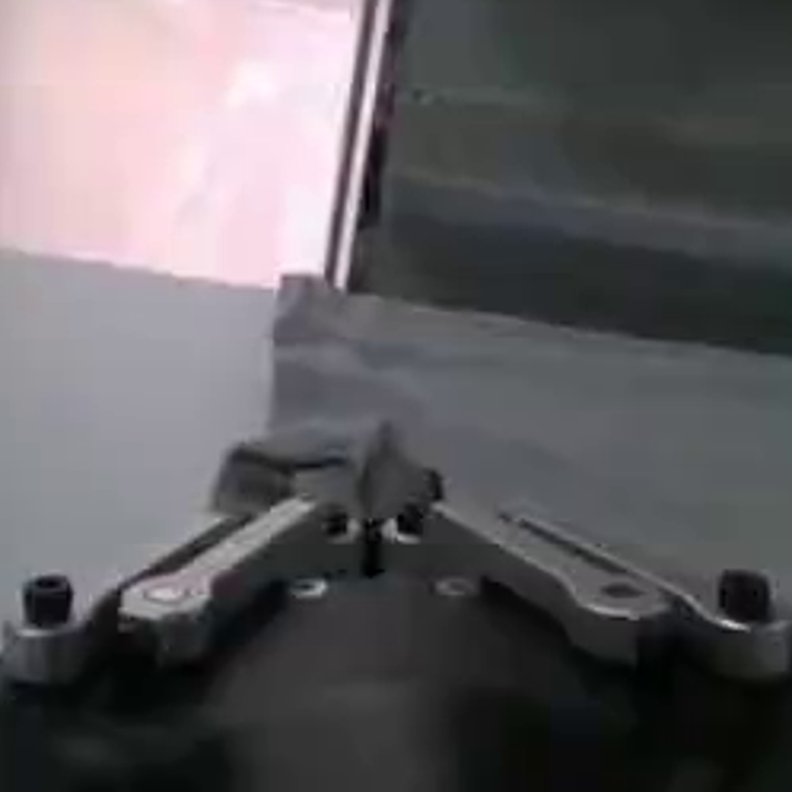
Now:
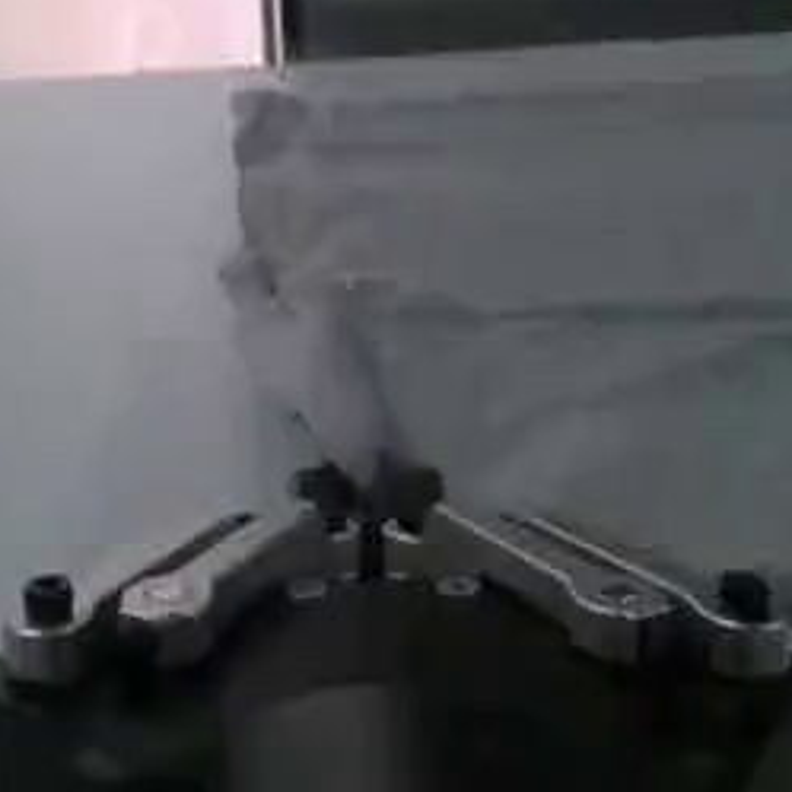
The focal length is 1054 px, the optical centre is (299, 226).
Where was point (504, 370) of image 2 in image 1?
out of view
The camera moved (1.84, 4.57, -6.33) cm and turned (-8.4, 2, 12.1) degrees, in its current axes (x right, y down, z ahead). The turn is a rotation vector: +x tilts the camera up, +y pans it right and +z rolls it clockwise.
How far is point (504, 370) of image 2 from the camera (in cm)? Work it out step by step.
In image 1: out of view, so can't triangulate
Depth by eye ~ 27.8 cm
